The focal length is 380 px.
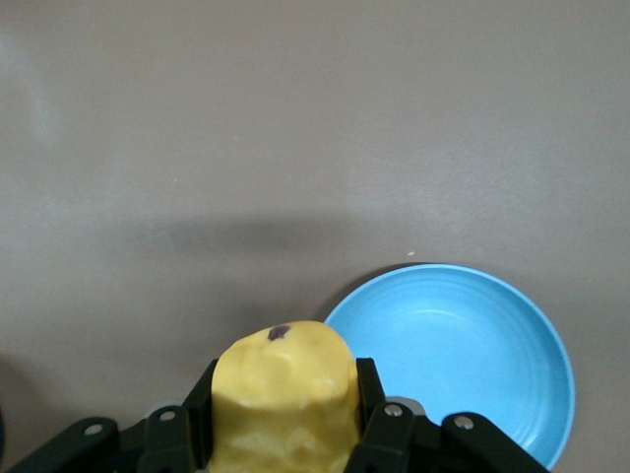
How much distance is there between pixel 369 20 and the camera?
304mm

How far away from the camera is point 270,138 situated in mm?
317

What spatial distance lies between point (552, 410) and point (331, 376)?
0.250 m

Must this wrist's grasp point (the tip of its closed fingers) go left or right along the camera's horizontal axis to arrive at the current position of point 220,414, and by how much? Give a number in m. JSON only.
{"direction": "left", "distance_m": 0.021}

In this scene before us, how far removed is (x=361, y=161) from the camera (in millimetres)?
310

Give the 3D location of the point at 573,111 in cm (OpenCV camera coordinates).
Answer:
(19.6, -9.7, 28.9)

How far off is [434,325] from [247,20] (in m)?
0.294

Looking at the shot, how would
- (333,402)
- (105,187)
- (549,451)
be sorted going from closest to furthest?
(333,402), (549,451), (105,187)

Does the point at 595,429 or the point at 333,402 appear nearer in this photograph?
the point at 333,402

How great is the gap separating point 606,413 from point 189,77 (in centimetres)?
43.5

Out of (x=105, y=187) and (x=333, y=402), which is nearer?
(x=333, y=402)

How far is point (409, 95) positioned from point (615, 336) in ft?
0.814

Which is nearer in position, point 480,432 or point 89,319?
point 480,432

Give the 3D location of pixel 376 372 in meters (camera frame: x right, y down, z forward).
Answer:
(0.022, 0.050, 0.142)

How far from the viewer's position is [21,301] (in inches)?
13.86

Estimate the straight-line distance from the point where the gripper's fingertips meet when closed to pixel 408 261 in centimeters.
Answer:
17.3

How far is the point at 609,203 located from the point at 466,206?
0.351 ft

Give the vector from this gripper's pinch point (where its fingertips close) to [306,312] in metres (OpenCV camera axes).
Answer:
(0.002, 0.003, 0.157)

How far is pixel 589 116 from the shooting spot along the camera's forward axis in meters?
0.288

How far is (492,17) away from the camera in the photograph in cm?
29.3

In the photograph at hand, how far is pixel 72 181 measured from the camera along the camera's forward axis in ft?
1.117

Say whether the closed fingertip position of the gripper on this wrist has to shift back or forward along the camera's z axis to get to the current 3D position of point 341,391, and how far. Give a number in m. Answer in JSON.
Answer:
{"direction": "back", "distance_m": 0.038}

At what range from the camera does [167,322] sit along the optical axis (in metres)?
0.336

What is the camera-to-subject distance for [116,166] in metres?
0.335

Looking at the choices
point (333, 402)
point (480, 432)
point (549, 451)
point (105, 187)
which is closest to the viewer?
point (480, 432)

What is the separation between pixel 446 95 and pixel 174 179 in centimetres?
23.6

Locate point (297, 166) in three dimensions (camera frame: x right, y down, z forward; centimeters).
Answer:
(-1.6, -6.0, 31.6)
